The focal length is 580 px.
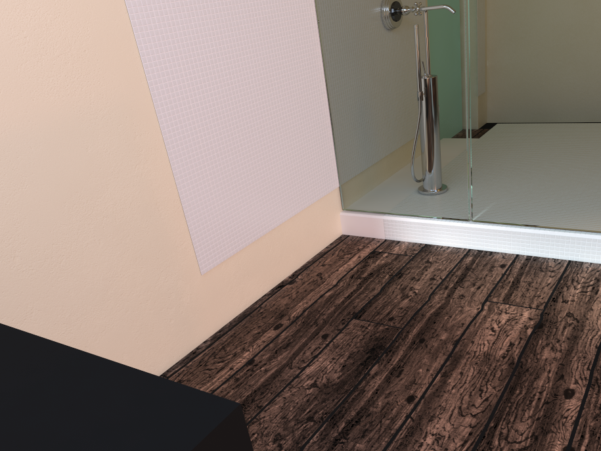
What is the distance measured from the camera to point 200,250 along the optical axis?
7.12 feet

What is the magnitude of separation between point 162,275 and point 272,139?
31.2 inches

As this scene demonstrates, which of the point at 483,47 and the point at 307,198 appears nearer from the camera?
the point at 483,47

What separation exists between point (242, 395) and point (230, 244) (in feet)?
2.09

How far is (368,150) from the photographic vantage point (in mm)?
2807

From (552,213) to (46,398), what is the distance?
2248mm

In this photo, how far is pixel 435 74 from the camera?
97.8 inches

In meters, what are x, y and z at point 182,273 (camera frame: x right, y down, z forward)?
(-0.43, 0.18, 2.11)

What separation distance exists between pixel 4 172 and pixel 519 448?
1553 millimetres

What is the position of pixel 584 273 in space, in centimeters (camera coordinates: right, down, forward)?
(115, 19, 236)

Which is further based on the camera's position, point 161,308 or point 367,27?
point 367,27

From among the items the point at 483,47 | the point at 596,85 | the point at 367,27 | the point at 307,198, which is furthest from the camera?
the point at 307,198

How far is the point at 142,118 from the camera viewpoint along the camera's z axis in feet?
6.22

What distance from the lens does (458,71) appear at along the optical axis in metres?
2.43

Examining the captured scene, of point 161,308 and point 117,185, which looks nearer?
point 117,185

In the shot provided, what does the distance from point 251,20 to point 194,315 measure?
1.16 metres

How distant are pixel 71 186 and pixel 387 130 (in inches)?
59.4

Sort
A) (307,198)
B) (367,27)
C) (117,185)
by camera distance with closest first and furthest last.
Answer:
(117,185), (367,27), (307,198)

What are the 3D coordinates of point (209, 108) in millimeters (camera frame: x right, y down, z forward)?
(-331, -425, 2149)

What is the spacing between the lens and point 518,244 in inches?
101

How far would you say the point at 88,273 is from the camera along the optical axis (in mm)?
1771

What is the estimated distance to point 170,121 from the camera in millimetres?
1990

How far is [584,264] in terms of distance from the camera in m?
2.43
